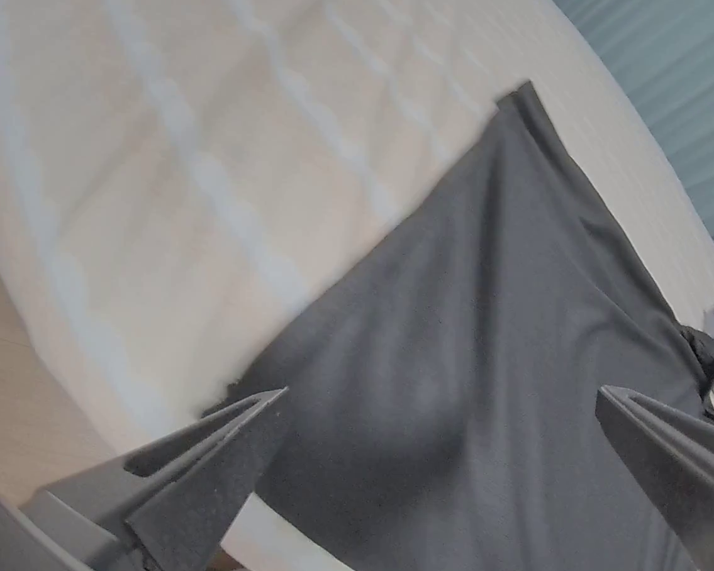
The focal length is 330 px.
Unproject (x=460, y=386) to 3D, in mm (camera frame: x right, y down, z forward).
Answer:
(50, 52, 158)

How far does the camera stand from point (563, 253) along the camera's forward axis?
0.764ft

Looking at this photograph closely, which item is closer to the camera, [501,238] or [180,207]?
[180,207]

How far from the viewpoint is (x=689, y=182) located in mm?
960

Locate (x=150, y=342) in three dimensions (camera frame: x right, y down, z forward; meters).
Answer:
(-0.077, 0.022, 0.117)

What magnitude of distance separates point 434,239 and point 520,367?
94mm

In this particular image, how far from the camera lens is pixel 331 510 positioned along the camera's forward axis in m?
0.122

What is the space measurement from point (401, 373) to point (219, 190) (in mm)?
115

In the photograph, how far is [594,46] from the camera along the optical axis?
3.036ft

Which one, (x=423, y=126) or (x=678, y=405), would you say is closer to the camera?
(x=423, y=126)

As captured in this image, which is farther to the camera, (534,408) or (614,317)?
(614,317)

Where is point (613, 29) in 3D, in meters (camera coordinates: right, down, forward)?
(1.027, -1.077, 0.821)

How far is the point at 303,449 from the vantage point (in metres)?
0.124

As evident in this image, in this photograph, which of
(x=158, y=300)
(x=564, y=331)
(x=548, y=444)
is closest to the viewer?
(x=158, y=300)

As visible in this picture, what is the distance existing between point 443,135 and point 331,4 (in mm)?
144

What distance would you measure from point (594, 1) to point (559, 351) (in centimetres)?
159.5

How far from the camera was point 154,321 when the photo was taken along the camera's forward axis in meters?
0.119

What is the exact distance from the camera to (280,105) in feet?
0.541

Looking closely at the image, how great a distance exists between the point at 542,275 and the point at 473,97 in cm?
17.3

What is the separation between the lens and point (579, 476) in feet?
0.575

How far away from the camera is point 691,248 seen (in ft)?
1.740

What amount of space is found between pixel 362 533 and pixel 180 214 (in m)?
0.150

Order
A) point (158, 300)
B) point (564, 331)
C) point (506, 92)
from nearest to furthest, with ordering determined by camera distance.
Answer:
point (158, 300) → point (564, 331) → point (506, 92)
